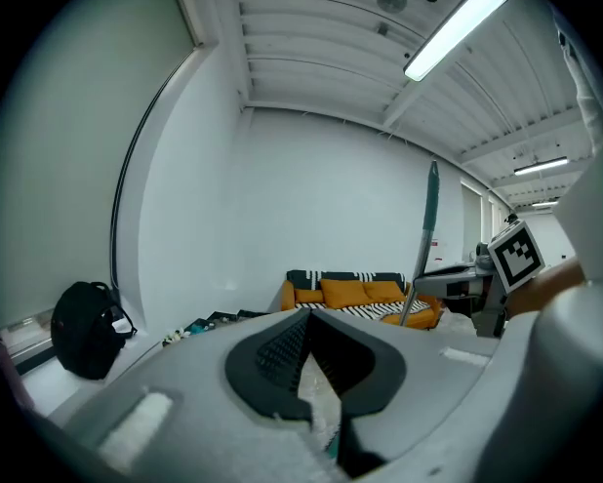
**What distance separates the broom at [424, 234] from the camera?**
Depth: 0.20 m.

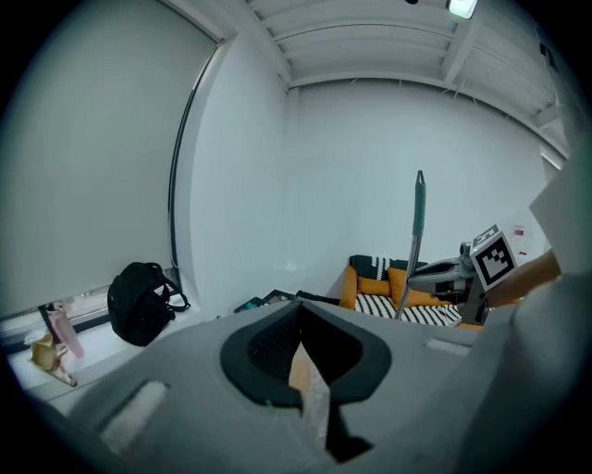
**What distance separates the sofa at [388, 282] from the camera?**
Depth: 1.08 m.

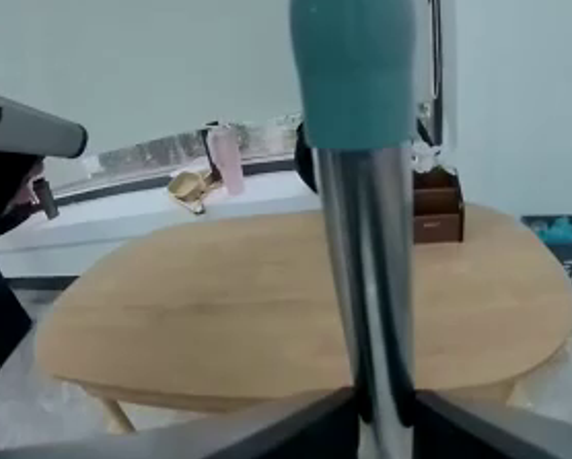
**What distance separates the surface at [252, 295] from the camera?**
Depth: 0.51 m.

